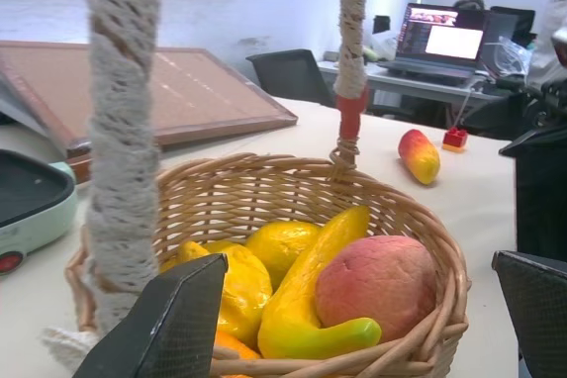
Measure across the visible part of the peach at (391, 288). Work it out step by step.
Physical span: about 6.1 cm
Edges: (316, 288), (435, 288)
Span in pixels = 435 - 316 = 119 px
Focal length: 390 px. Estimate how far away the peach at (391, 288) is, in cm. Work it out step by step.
Depth = focal length * physical span / span in pixels = 390 * 6.1 / 119 = 20.0 cm
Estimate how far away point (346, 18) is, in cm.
20.0
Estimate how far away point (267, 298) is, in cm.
23.3
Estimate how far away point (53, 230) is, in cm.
32.9
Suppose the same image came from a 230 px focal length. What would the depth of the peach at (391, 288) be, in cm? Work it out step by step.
Depth = focal length * physical span / span in pixels = 230 * 6.1 / 119 = 11.8 cm
